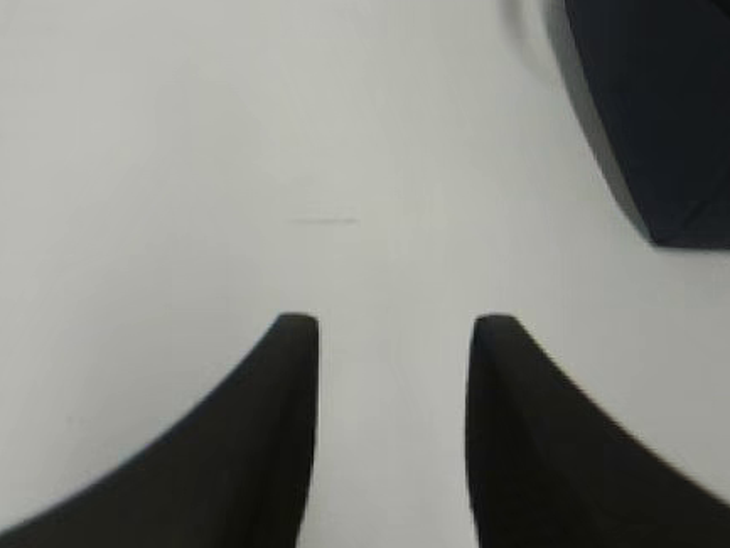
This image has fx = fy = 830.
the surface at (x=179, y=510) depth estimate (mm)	70
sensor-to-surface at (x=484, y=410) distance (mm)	109
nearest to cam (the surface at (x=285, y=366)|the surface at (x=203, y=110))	surface at (x=285, y=366)
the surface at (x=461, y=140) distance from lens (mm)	453
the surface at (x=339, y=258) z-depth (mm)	418
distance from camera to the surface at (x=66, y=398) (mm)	374
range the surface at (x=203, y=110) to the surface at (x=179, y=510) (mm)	407
